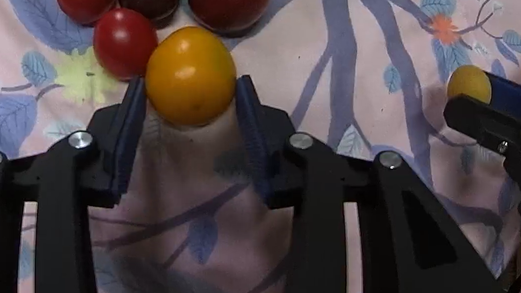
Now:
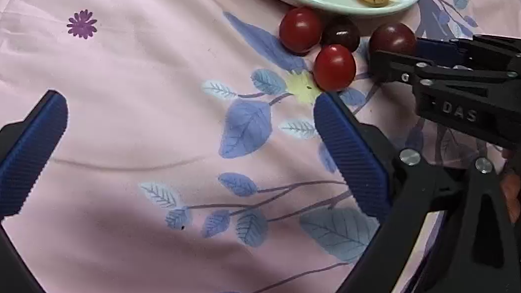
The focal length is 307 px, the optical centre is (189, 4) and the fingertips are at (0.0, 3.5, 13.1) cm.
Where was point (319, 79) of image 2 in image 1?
[100, 62]
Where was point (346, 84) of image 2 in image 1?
[139, 68]
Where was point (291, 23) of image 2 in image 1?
out of view
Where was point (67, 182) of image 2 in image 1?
out of view
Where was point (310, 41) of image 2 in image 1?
[95, 5]
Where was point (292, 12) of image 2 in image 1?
out of view
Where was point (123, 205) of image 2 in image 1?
out of view
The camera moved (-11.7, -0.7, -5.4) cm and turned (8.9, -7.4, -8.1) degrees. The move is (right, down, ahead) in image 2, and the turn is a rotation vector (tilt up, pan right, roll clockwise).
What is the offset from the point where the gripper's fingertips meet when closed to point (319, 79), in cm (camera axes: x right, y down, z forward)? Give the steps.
Match in image 1: (100, 62)
Lens distortion: too large to triangulate
Depth ≈ 18.8 cm
Right of the camera ≈ 8.8 cm
Down from the camera ≈ 5.0 cm
From the fingertips = (right, down, depth) - fingertips = (8.8, 5.0, 18.8) - (0.0, 3.5, 13.1) = (8.8, 1.5, 5.7) cm
Between the fingers? no
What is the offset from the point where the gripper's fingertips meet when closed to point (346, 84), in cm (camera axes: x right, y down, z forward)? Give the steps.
Match in image 1: (139, 68)
Lens distortion: too large to triangulate
Depth ≈ 18.0 cm
Right of the camera ≈ 10.5 cm
Down from the camera ≈ 5.3 cm
From the fingertips = (right, down, depth) - fingertips = (10.5, 5.3, 18.0) - (0.0, 3.5, 13.1) = (10.5, 1.8, 4.9) cm
Between the fingers? no
